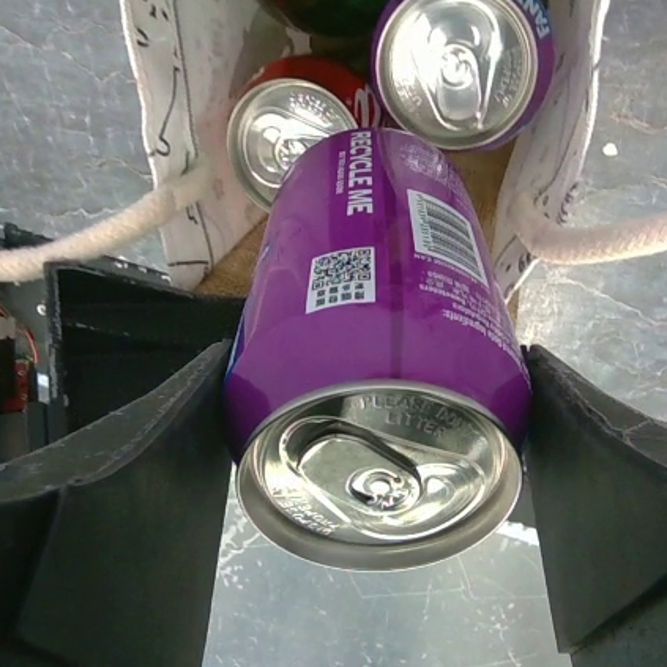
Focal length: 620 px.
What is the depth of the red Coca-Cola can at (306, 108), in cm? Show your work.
True span ≈ 5.7 cm
Edges: (232, 164), (353, 74)
Span in pixels = √((353 - 232)² + (164 - 74)²) = 151 px
Distance from the camera = focal length · true span / span in pixels = 620 · 5.7 / 151 = 23.4 cm
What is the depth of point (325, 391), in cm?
10.0
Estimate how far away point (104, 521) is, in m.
0.072
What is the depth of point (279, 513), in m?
0.123
